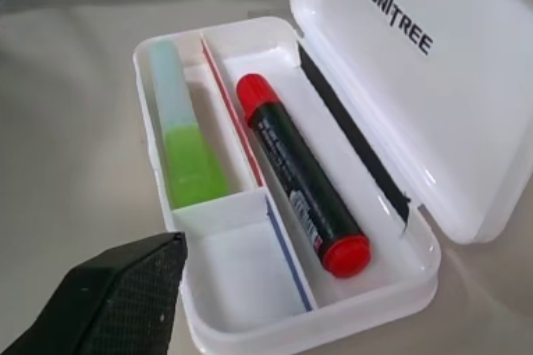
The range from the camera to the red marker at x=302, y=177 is 19.1 centimeters.
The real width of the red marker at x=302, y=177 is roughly 1.5 centimeters.
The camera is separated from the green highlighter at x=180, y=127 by 20.6 centimeters.
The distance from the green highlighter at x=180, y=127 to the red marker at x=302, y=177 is 5.3 centimeters.
